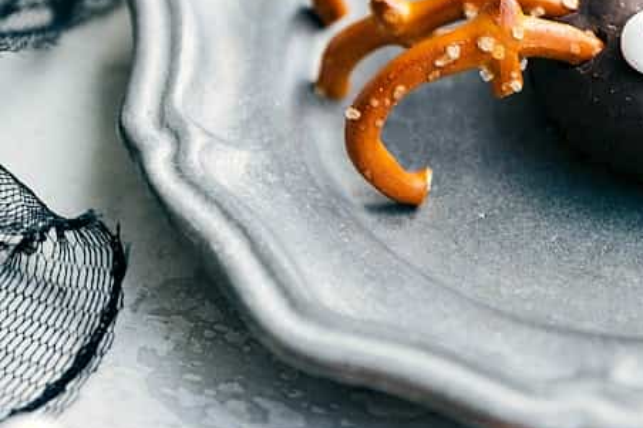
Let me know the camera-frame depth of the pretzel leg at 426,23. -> 55.0 cm
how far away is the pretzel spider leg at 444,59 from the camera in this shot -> 54.2 cm
